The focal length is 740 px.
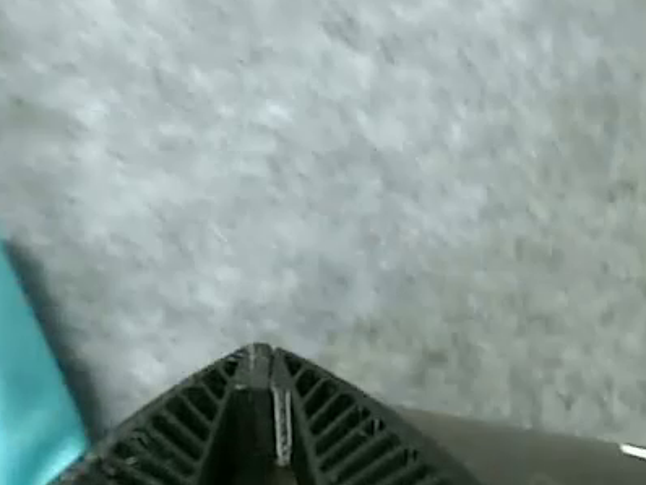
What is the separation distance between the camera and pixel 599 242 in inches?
5.28

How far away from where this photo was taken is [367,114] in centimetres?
13.4

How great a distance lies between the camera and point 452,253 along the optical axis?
0.435 ft

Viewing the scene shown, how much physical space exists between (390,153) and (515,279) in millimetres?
32

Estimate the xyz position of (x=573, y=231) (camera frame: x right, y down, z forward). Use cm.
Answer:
(4.5, -0.2, 13.4)

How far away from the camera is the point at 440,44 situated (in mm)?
136

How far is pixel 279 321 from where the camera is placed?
0.132 meters

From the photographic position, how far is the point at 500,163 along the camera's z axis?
13.5 centimetres

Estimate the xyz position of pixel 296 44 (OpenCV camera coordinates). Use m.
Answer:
(-0.005, -0.036, 0.133)

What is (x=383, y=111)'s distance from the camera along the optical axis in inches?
5.24

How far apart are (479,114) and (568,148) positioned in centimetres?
1.7

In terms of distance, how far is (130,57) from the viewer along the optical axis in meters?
0.133

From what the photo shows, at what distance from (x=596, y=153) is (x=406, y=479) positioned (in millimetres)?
74

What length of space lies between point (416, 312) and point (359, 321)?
0.010 meters

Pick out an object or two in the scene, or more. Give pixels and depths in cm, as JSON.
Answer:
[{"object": "grey table", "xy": [416, 109], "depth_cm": 13.5}]
